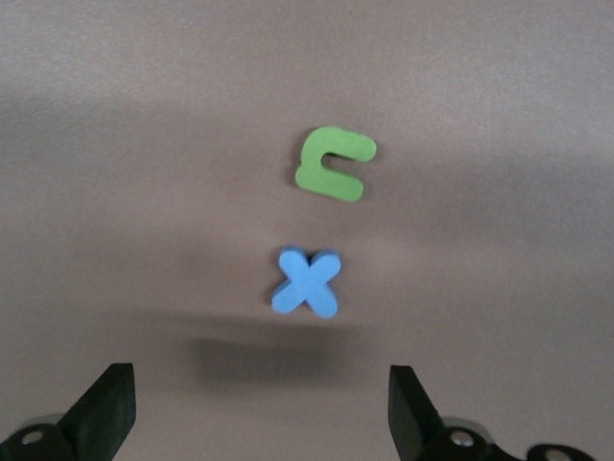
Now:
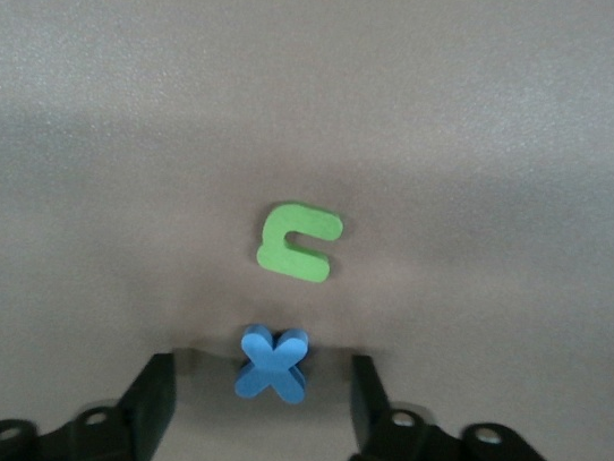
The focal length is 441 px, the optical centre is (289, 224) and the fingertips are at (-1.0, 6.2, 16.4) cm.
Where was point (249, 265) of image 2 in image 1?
[287, 187]
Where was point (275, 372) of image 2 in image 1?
[311, 288]
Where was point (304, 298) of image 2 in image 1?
[339, 217]
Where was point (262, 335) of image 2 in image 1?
[298, 254]
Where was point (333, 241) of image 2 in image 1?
[367, 162]
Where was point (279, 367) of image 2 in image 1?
[314, 283]
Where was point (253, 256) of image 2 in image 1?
[291, 178]
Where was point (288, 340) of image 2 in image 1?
[323, 257]
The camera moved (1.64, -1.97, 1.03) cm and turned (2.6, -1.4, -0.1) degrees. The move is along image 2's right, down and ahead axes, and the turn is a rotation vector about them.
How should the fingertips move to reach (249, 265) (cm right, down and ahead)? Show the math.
Same point in image 1: (287, 187)
Lens distortion: small
Without the rotation = (287, 187) rotated by (-2.6, 1.4, 0.1) degrees = (298, 207)
Disparity in y = 207 - 265 = -58 px
Pixels from centre = 207 - 224 = -17 px
Depth = (focal length * move down - pixels from centre * move ahead) / disparity = (441 * (-1.97) - (-17) * 1.03) / (-58) = (-868.77 - (-17.51)) / (-58) = -851.26 / (-58) = 14.7 cm
Right of the camera = (x - centre x) * depth / focal length = (249 - 289) * 14.7 / 441 = -1.3 cm
Down from the camera = (y - centre y) * depth / focal length = (265 - 224) * 14.7 / 441 = 1.4 cm
From the fingertips = (right, down, depth) - fingertips = (-1.3, 1.4, 14.7) - (-1.0, 6.2, 16.4) = (-0.3, -4.8, -1.7) cm
Between the fingers? no
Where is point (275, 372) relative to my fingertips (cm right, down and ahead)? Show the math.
Same point in image 1: (311, 288)
Lens distortion: small
Without the rotation = (311, 288) rotated by (-2.6, 1.4, 0.1) degrees = (322, 309)
Disparity in y = 309 - 372 = -63 px
Pixels from centre = 309 - 224 = 85 px
Depth = (focal length * move down - pixels from centre * move ahead) / disparity = (441 * (-1.97) - 85 * 1.03) / (-63) = (-868.77 - 87.55) / (-63) = -956.32 / (-63) = 15.2 cm
Right of the camera = (x - centre x) * depth / focal length = (275 - 289) * 15.2 / 441 = -0.5 cm
Down from the camera = (y - centre y) * depth / focal length = (372 - 224) * 15.2 / 441 = 5.1 cm
From the fingertips = (right, down, depth) - fingertips = (-0.5, 5.1, 15.2) - (-1.0, 6.2, 16.4) = (0.5, -1.1, -1.2) cm
Between the fingers? maybe
